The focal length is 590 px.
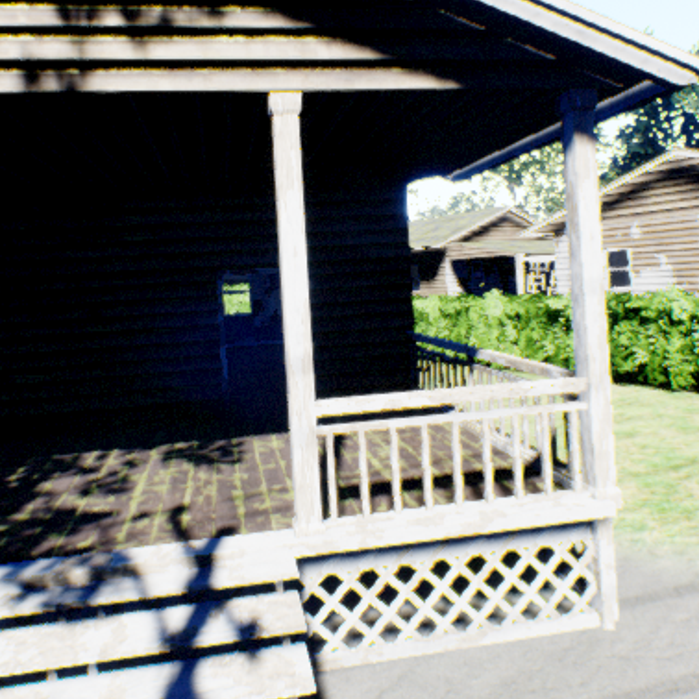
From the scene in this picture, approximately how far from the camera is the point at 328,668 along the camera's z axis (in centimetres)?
498

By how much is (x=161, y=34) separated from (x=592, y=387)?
4.45 meters

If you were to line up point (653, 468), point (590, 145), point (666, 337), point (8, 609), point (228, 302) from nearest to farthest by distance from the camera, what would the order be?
point (8, 609) < point (590, 145) < point (653, 468) < point (666, 337) < point (228, 302)

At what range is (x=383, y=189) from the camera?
9646 mm

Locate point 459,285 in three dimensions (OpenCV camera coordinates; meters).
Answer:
(6.12, -3.81, 33.85)

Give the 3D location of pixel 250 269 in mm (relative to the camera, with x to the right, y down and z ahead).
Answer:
(-1606, -1327, 9292)

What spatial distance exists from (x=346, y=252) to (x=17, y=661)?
711cm

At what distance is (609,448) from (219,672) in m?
3.47

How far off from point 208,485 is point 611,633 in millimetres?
3794

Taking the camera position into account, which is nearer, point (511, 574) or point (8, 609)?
point (8, 609)

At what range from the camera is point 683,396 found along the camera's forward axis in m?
13.8

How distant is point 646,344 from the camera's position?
14.5 metres

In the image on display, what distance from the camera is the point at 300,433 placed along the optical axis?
4.66m

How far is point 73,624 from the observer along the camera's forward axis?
4.18m

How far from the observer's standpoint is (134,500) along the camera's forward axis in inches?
230

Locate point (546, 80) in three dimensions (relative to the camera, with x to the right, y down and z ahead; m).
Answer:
(1.62, -2.25, 4.79)

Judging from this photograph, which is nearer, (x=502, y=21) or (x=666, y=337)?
(x=502, y=21)

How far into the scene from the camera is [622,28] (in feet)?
13.9

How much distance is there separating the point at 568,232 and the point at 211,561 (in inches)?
154

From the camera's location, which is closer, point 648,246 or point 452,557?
point 452,557

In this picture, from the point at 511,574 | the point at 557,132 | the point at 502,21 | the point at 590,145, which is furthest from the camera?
the point at 557,132

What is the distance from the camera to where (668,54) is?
433cm

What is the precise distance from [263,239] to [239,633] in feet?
21.0
